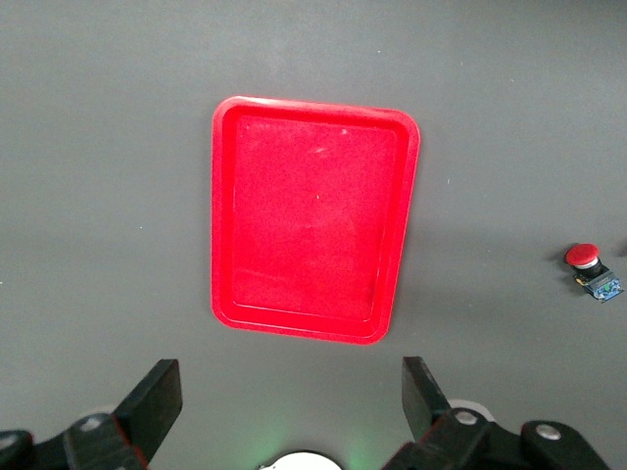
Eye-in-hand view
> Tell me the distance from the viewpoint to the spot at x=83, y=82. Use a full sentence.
The depth of the spot at x=83, y=82 is 20.3 in.
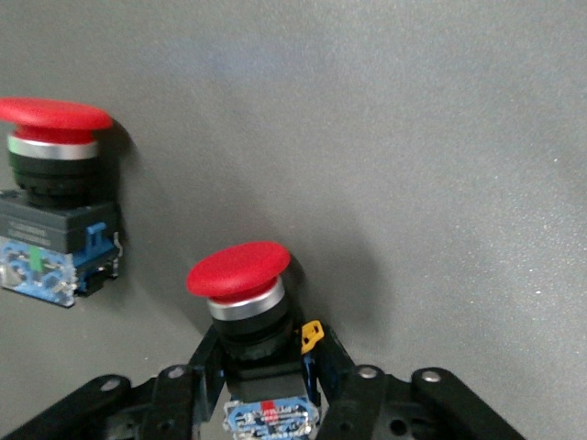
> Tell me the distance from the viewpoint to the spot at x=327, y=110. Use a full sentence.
The depth of the spot at x=327, y=110 is 5.2 in.
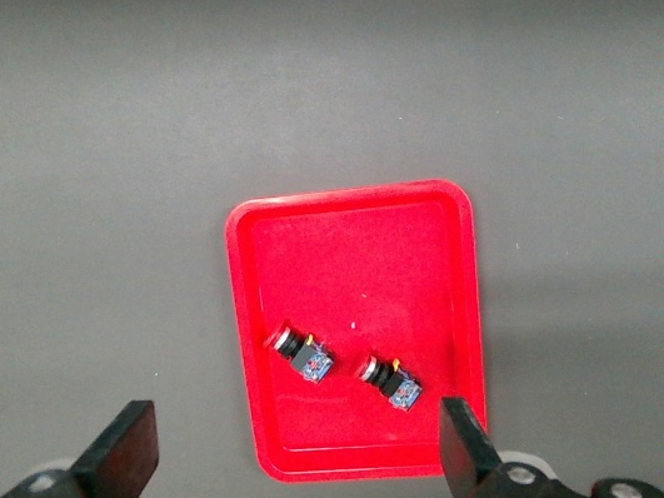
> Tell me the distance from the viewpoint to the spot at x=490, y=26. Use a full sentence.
The depth of the spot at x=490, y=26 is 19.8 in.
